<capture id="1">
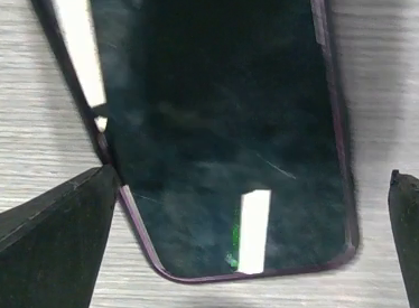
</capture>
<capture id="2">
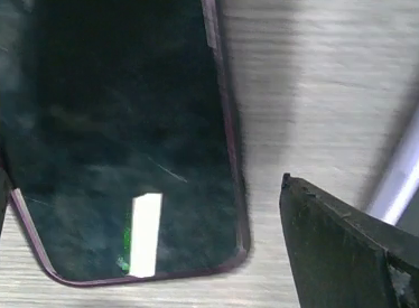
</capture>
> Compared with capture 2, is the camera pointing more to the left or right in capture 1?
left
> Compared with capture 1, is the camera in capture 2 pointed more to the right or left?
right
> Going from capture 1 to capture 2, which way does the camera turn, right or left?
right
